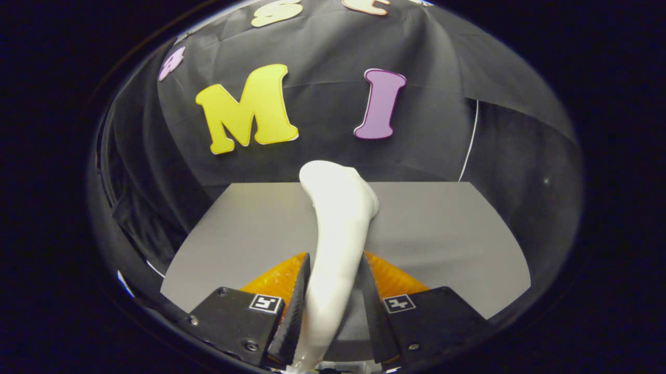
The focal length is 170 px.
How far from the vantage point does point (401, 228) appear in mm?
188

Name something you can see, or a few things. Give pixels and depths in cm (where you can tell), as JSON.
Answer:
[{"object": "grey counter", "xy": [442, 234], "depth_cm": 17.2}, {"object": "white garment steamer handle", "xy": [338, 223]}]

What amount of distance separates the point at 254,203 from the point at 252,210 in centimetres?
2.0

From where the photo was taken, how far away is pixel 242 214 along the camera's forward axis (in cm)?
22.4

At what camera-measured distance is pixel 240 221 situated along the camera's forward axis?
0.21m

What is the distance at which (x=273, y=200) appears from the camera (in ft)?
0.85

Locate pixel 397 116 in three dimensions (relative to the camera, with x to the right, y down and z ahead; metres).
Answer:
(0.217, -0.303, 0.524)

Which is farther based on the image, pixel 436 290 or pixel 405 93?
pixel 405 93

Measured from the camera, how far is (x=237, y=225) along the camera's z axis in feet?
0.66

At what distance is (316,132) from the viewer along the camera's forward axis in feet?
1.69

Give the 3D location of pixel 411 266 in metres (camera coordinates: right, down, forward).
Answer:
(0.075, 0.089, 0.140)

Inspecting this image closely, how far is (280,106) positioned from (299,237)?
1.440ft

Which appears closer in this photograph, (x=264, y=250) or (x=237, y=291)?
(x=237, y=291)

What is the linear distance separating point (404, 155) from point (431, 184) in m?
0.38

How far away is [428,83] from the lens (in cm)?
39.7

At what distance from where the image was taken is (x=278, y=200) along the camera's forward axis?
0.26m

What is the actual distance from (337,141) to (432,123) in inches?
14.30

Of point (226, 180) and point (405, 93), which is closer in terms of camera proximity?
point (405, 93)
